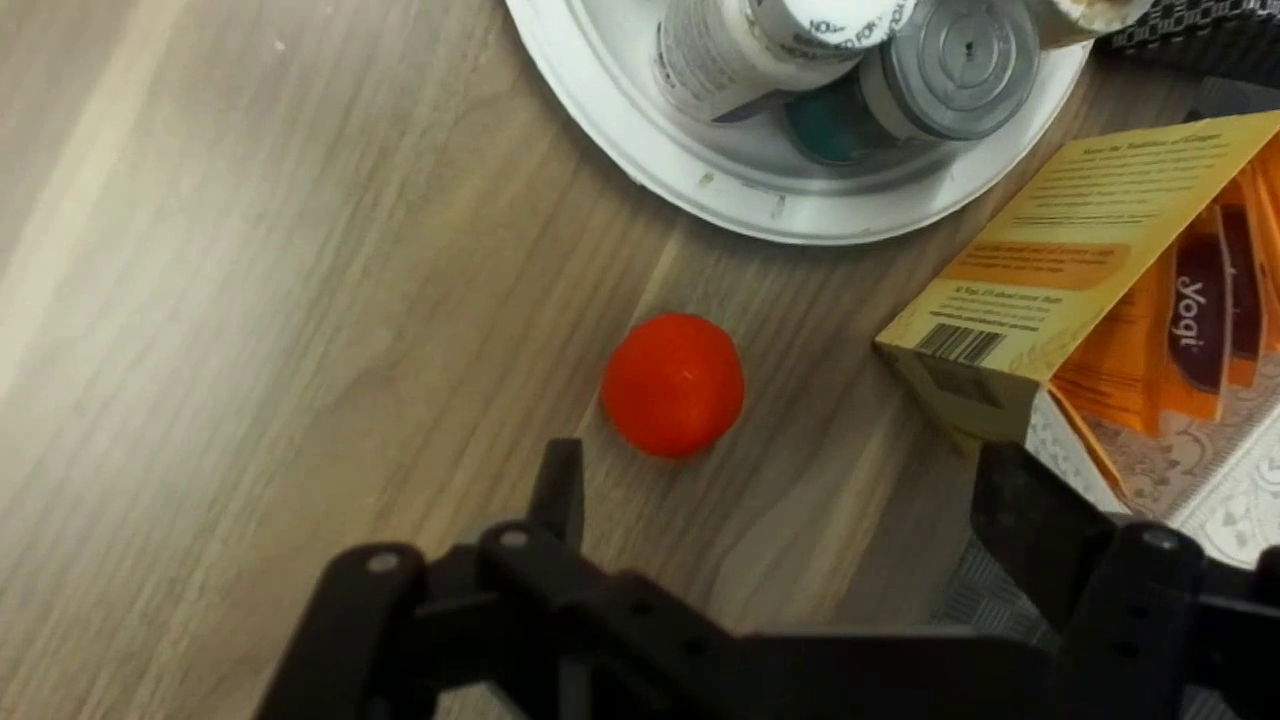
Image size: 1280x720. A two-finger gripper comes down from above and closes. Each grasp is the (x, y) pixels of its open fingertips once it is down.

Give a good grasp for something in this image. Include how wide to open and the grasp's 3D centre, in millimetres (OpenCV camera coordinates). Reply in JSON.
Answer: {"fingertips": [[606, 467], [715, 289]], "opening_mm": 67, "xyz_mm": [6, 4, 234]}

